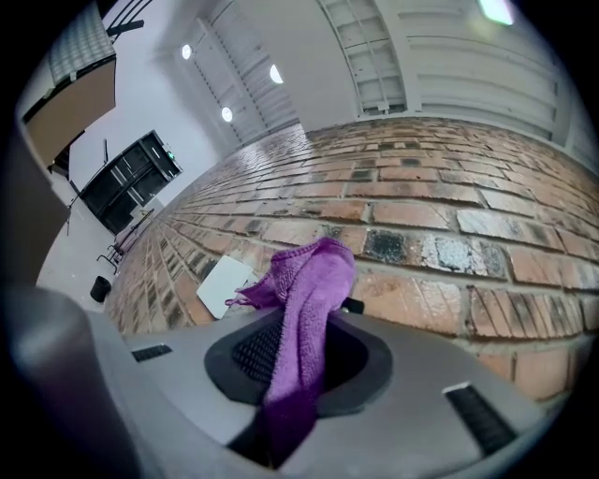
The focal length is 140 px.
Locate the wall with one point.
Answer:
(448, 234)

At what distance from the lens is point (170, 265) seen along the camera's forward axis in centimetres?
35.9

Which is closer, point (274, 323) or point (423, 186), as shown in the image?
point (274, 323)

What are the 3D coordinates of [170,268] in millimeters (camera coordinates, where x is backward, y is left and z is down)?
(-342, 401, 99)

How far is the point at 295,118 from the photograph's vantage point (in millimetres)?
3498

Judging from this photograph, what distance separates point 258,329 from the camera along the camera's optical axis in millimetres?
69

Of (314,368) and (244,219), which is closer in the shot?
(314,368)

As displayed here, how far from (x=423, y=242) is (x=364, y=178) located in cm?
18.1

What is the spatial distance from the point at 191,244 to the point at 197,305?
0.268m

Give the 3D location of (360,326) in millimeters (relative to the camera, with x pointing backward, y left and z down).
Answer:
(-72, -36, 53)

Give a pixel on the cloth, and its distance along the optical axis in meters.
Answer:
[302, 310], 0.090 meters

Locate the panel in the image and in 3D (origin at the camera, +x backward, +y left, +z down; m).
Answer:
(223, 283), at (-0.205, 0.124, 0.076)

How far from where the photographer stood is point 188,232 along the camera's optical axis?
1.564 feet

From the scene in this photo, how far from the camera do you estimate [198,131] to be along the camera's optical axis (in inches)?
149.32

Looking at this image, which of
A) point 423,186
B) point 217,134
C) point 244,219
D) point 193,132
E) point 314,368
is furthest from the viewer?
point 217,134

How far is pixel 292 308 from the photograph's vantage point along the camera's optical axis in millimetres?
89

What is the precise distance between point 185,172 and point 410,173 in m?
6.053

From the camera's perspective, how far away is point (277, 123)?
3.825 metres

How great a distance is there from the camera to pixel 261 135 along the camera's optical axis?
13.596 ft

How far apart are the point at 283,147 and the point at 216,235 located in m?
0.770
